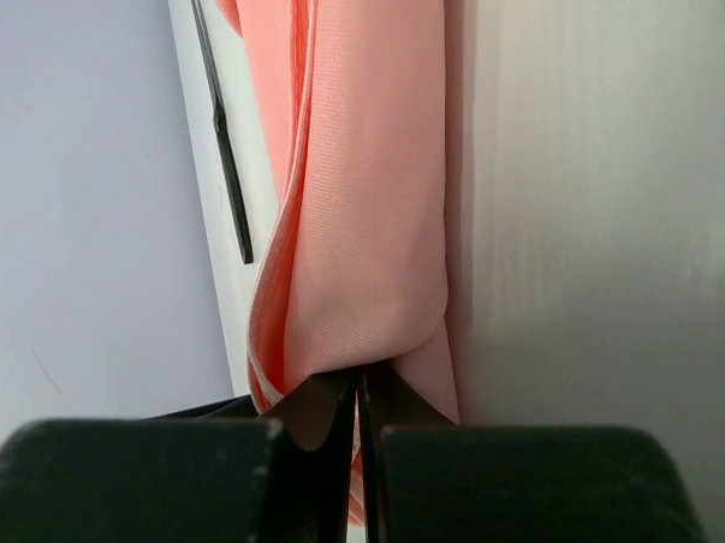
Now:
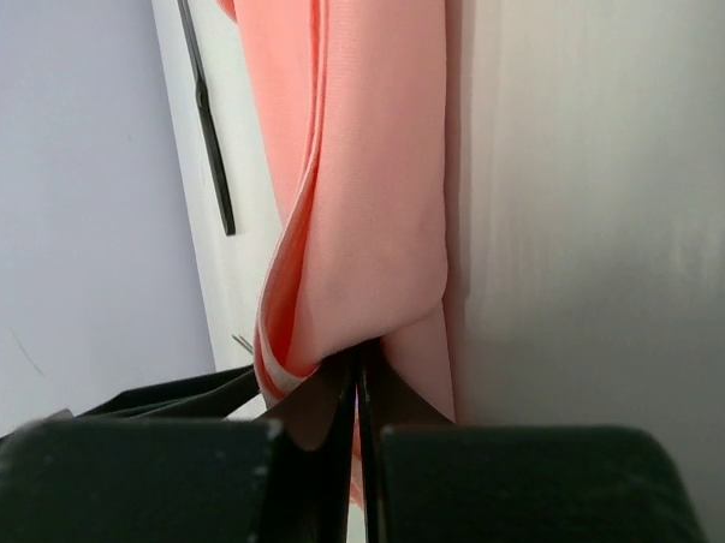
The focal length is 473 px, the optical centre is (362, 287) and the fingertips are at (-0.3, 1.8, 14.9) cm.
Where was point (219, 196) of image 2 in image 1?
[236, 223]
